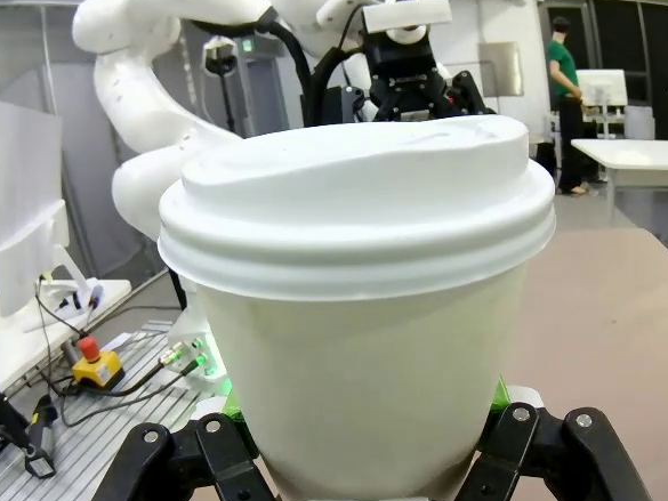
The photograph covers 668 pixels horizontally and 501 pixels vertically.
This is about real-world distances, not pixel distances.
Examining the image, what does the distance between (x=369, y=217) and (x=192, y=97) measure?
15.715 feet

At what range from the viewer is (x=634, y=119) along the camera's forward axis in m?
3.299

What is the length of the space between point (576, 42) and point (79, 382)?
6.552 metres

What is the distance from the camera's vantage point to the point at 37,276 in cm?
69.8

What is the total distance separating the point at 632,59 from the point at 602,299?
6382 millimetres

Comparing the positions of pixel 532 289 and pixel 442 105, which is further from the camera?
pixel 532 289

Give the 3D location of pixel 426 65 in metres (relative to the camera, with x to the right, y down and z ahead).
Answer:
(0.096, -0.194, 0.400)

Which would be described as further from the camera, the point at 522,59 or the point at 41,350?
the point at 522,59

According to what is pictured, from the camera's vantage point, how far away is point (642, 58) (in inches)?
174.74

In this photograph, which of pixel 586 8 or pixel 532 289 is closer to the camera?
pixel 532 289

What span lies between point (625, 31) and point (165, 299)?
22.235ft

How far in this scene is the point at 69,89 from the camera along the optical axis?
3045 millimetres

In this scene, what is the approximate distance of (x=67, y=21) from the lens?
2870mm

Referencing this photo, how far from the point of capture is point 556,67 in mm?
3241

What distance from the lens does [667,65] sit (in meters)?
4.259

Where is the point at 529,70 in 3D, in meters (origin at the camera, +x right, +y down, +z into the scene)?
(2.827, -2.630, 5.200)

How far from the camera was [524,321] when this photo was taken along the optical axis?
0.467 meters

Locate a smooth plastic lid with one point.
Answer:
(359,202)
